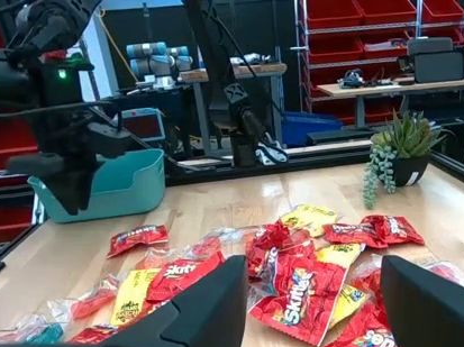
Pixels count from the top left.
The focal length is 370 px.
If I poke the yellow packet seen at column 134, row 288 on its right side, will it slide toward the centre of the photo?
No

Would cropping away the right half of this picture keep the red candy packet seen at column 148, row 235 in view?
Yes

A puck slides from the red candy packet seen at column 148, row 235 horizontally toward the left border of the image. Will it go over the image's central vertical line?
No

